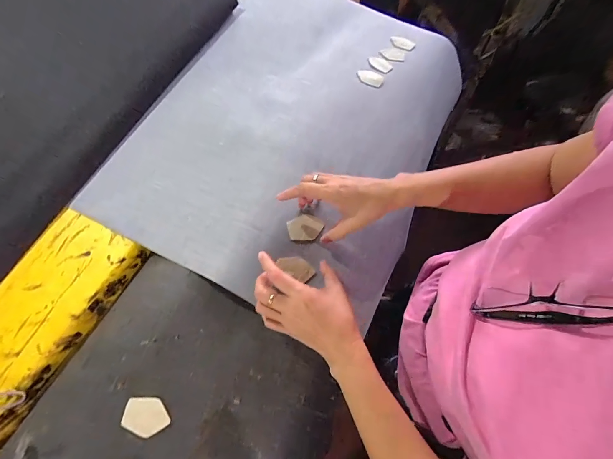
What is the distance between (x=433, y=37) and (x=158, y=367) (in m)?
0.864

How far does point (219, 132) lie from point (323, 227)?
0.284 meters

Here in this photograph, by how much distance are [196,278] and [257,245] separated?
0.094 m

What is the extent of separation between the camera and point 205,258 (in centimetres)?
41.2

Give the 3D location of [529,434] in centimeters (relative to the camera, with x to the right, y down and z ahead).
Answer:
(14.2, 13.1, 18.9)

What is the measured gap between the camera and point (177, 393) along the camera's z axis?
36.7 centimetres

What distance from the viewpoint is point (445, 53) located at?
668mm

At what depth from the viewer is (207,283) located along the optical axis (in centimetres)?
40.8

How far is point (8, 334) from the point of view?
43.1cm

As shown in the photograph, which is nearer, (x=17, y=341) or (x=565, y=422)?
(x=565, y=422)

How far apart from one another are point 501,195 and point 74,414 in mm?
594

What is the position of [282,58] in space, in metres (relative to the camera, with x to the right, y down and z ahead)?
(-0.055, -0.390, 0.679)

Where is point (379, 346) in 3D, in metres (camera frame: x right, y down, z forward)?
(0.178, 0.287, 0.726)

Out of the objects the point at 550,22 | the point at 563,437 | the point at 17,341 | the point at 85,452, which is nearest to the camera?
the point at 563,437

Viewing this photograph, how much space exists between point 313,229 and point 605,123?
0.324 m

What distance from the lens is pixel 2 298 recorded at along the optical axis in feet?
1.508

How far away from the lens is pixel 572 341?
19.5 centimetres

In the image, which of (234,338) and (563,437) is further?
(234,338)

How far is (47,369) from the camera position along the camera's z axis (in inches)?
17.13

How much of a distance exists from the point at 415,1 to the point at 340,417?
1576 mm

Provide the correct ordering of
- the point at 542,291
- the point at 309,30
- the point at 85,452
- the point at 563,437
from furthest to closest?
the point at 309,30 > the point at 85,452 > the point at 542,291 > the point at 563,437

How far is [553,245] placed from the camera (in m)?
0.224

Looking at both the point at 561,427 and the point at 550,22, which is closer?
the point at 561,427
